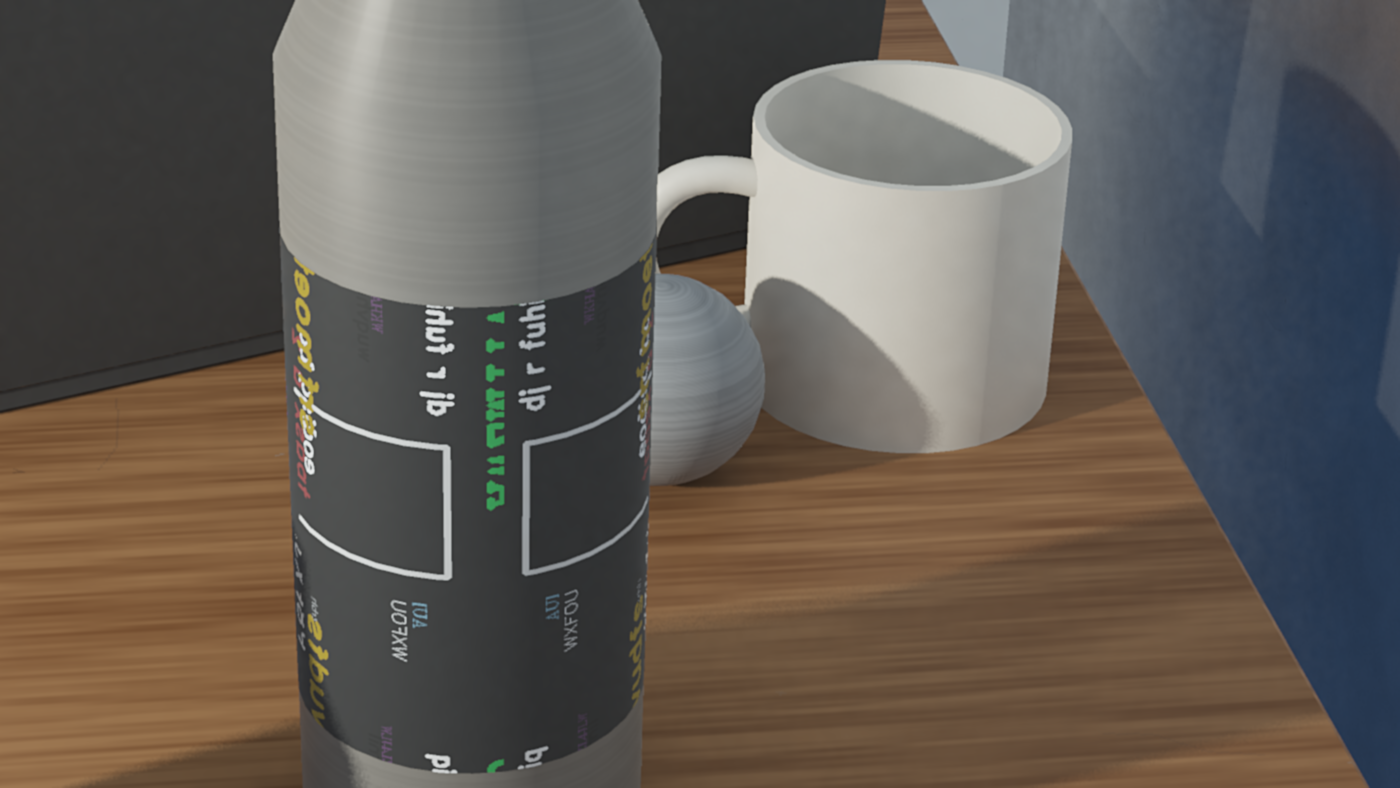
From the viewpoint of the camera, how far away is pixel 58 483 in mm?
793

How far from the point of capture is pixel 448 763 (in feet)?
2.03

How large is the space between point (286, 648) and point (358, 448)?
153 mm

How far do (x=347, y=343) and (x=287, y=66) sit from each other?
5.5cm

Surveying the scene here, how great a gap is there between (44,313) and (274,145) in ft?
0.26

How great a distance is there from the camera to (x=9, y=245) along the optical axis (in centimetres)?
79.4

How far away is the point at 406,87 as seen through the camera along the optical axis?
54.9 cm

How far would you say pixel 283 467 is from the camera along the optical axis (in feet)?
2.64

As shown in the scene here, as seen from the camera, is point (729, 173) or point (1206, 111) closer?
point (729, 173)

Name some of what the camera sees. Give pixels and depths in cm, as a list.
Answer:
- mug (896, 265): 79.4 cm

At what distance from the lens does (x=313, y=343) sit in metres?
0.59

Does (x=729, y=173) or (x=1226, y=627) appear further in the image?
(x=729, y=173)

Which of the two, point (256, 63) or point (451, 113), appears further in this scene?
point (256, 63)

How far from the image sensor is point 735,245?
92.4cm

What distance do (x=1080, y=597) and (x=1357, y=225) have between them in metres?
0.22

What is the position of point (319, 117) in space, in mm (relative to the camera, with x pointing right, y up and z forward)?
(-72, 52, 559)

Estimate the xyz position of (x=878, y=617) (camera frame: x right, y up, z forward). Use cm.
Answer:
(4.5, -5.6, 75.0)

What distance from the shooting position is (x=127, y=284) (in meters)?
0.82
